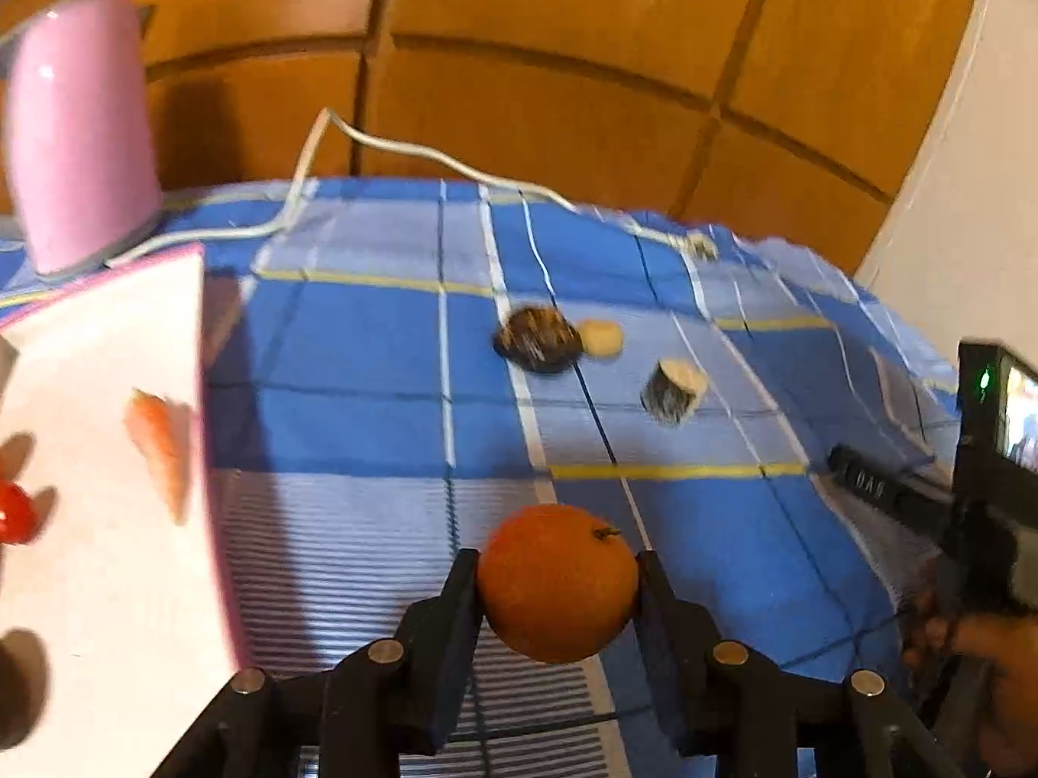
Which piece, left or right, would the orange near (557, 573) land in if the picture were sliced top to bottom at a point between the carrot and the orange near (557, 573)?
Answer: right
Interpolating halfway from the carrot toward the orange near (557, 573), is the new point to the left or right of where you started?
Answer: right
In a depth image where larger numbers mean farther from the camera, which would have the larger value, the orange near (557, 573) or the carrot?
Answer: the carrot
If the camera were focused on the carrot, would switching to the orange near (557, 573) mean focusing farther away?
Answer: no
